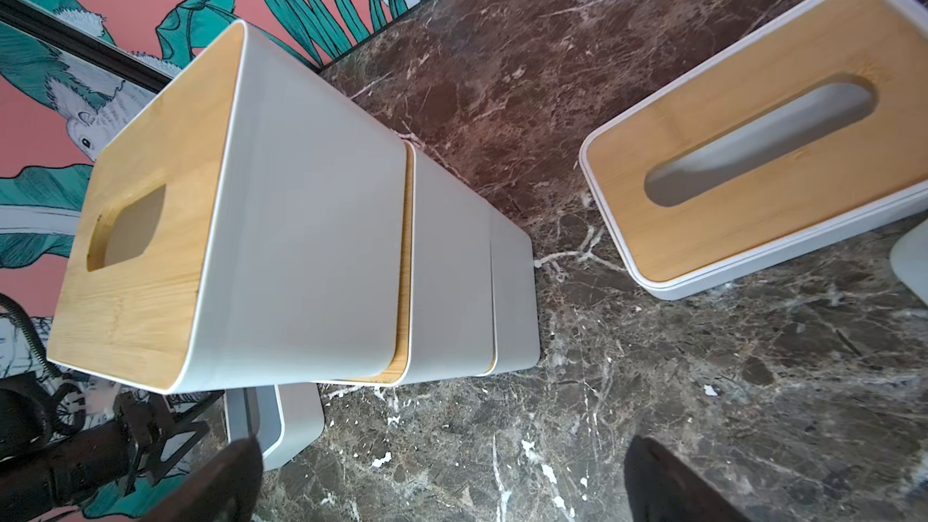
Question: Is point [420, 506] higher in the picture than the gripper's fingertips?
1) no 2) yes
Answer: 1

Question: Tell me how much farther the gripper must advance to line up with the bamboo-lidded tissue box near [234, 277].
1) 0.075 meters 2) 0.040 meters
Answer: 2

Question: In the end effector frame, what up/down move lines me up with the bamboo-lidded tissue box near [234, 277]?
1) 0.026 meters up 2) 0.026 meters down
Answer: 1

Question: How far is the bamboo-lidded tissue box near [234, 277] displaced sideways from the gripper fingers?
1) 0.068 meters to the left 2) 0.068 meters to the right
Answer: 1

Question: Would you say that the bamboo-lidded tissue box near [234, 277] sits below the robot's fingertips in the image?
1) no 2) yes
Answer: 1

